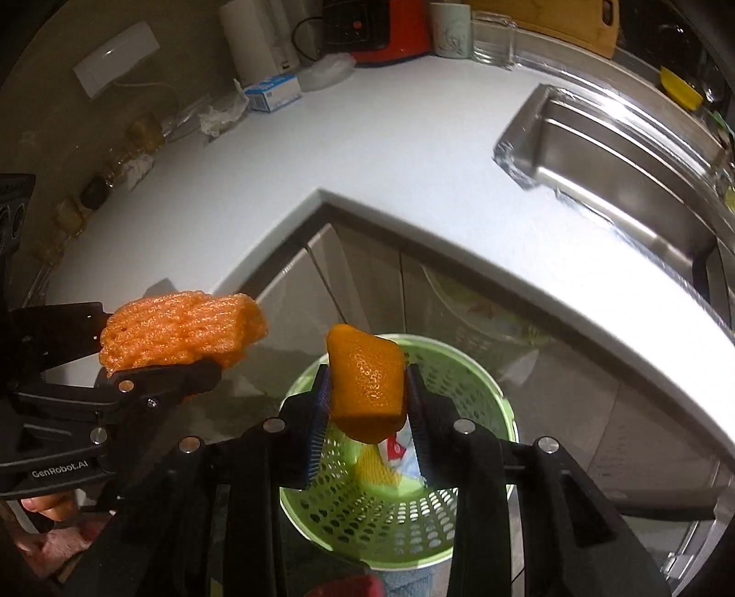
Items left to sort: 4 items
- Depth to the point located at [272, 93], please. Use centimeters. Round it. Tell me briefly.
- The point located at [272, 93] sits 33cm from the camera.
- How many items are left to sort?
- 4 items are left.
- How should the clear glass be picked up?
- Gently, with a light, steady grip.
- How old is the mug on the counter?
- I can't tell the mug's age from a photo.
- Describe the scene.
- A kitchen corner has a pale countertop with a metal sink on the right and a mug, a glass and other items along the back. Black gripper jaws hold an orange object over a green perforated basket on the floor. Another black gripper on the left holds a bumpy, lighter orange item.
